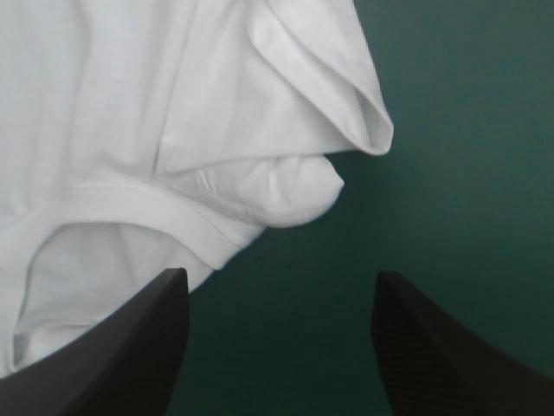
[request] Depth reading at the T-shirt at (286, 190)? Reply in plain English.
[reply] Approximately 236 millimeters.
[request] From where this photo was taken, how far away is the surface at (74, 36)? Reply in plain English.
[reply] It's 238 millimeters away.
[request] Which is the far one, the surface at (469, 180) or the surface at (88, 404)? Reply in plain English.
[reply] The surface at (469, 180) sits farther back.
